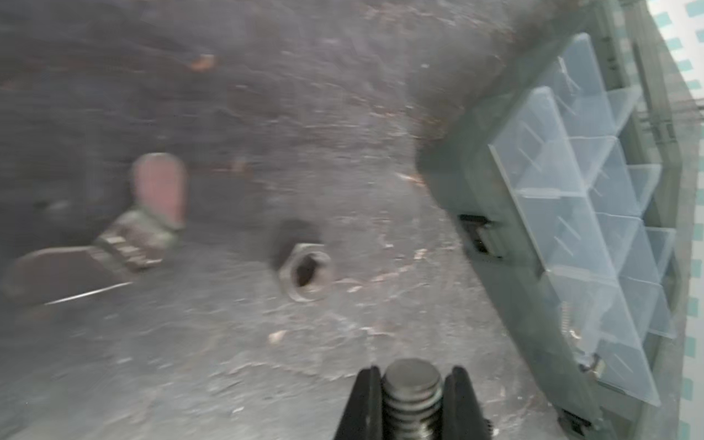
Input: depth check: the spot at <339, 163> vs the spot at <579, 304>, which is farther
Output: The spot at <579, 304>.
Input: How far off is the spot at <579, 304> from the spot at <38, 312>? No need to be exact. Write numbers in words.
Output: Twenty-eight centimetres.
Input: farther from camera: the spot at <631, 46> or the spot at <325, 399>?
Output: The spot at <631, 46>.
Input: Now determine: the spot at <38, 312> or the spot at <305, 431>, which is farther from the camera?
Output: The spot at <305, 431>.
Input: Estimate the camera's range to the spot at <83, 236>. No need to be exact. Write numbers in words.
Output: Fourteen centimetres.
